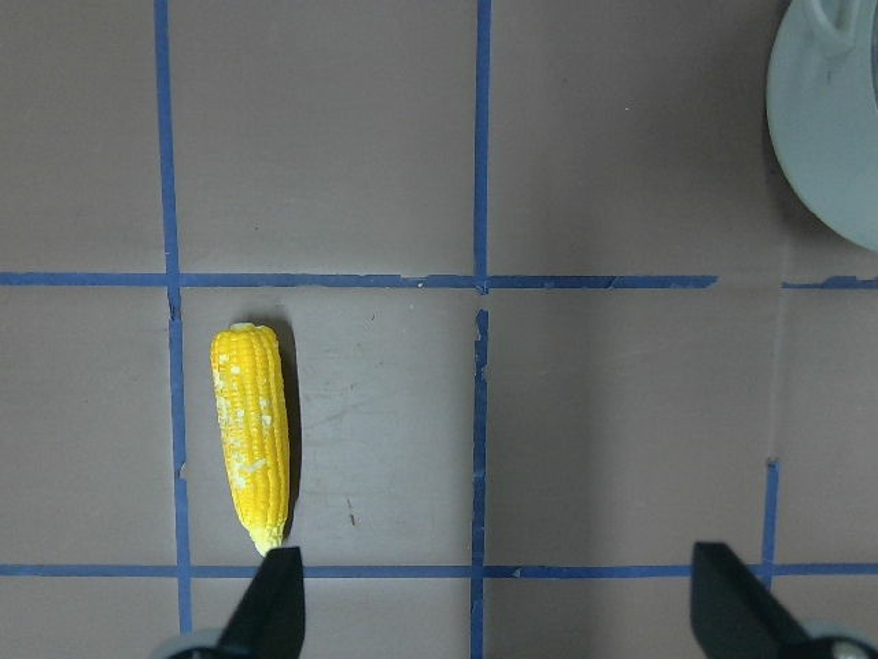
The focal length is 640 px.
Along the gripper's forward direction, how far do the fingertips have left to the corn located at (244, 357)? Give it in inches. about 11.8 in
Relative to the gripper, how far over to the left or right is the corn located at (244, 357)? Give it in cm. left 15.7 cm
